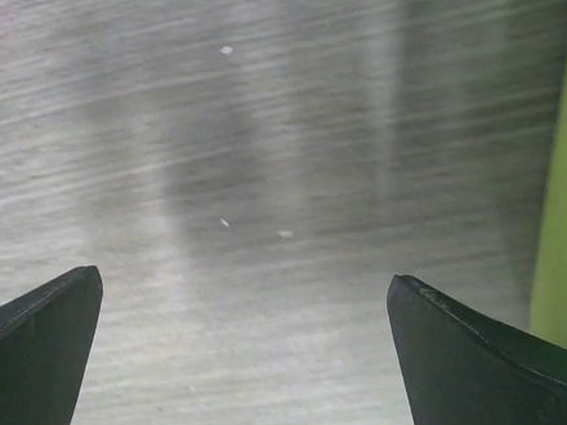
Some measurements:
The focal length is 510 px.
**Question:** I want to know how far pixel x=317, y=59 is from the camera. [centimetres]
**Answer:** Its depth is about 16.1 centimetres.

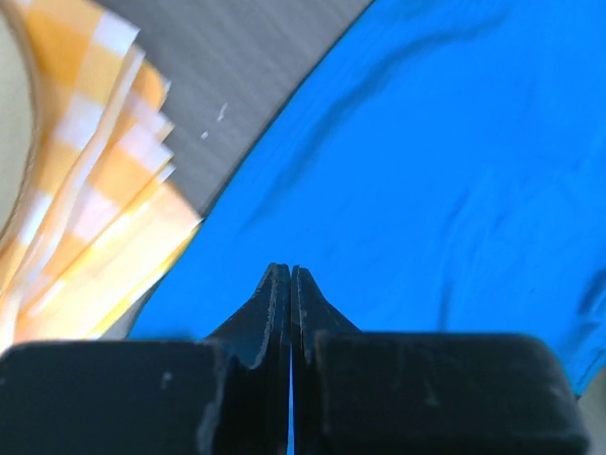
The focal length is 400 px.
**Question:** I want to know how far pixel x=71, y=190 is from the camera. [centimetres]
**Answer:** Its depth is about 19.3 centimetres.

